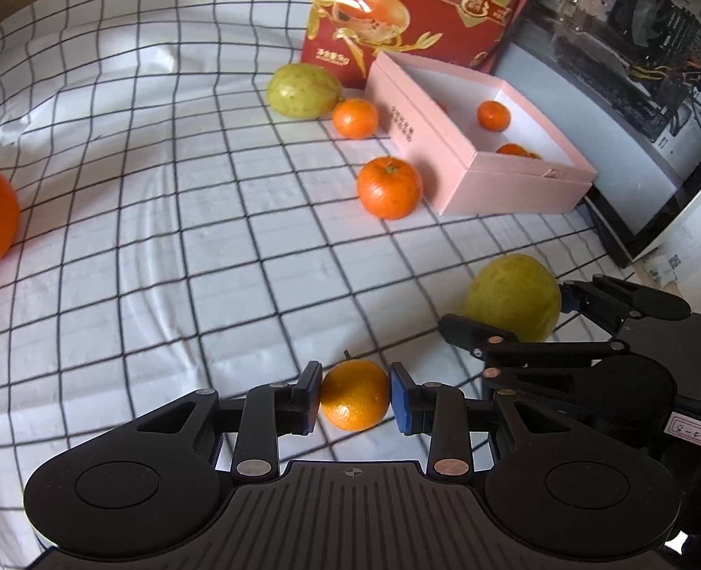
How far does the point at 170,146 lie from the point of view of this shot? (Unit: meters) 0.247 metres
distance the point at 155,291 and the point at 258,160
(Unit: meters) 0.138 metres
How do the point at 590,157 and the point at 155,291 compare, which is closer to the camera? the point at 155,291
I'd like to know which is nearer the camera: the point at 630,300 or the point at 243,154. the point at 630,300
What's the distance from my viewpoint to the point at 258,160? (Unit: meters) 0.255 metres
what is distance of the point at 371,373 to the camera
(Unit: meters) 0.136 metres
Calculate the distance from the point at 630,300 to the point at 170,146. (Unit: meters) 0.365 metres
